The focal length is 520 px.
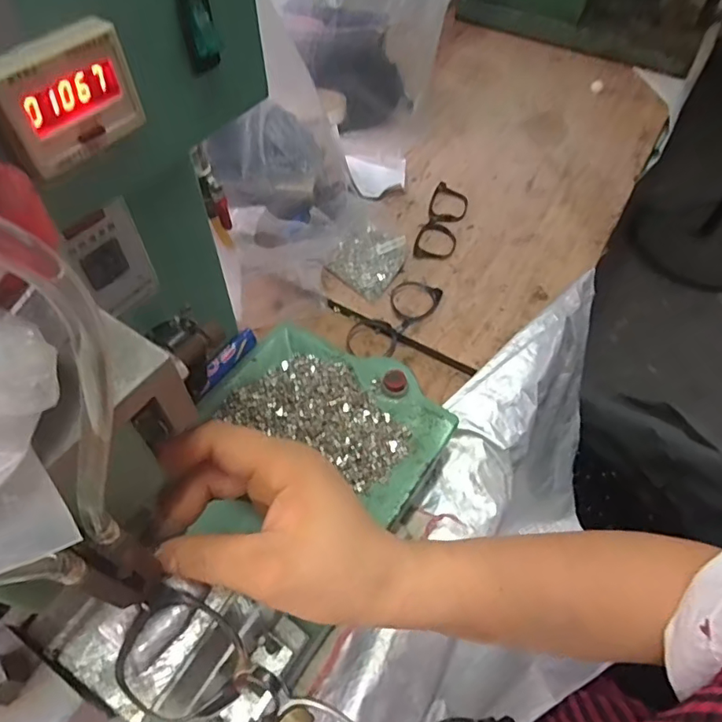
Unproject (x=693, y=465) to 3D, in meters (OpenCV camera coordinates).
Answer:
(0.862, 0.272, 1.351)

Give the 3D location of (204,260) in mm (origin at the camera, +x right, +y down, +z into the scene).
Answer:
(-119, -76, 396)

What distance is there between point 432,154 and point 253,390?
657 millimetres

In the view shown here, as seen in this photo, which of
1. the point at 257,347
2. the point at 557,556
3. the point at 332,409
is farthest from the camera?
the point at 257,347

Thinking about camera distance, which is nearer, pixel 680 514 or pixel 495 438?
pixel 495 438

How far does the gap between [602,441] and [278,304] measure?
1105 mm

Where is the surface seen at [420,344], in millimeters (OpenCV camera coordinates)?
(70, -20, 612)

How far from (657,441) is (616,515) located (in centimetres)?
23.1

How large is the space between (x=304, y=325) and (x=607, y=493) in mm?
1151

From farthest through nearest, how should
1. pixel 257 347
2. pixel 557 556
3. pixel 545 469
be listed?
pixel 545 469, pixel 257 347, pixel 557 556

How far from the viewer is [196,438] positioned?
24.7 cm

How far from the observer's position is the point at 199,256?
0.386m

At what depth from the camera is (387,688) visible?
40.1 centimetres

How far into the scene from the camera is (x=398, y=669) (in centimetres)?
41.0

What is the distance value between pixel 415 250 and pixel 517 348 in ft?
0.703

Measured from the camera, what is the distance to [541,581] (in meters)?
0.288

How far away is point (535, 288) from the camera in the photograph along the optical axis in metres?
0.731

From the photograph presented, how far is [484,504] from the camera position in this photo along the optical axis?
492 mm

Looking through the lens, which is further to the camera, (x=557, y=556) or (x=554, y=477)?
(x=554, y=477)

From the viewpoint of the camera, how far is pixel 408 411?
464 millimetres

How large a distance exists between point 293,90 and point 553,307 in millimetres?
429

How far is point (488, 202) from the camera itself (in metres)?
0.873
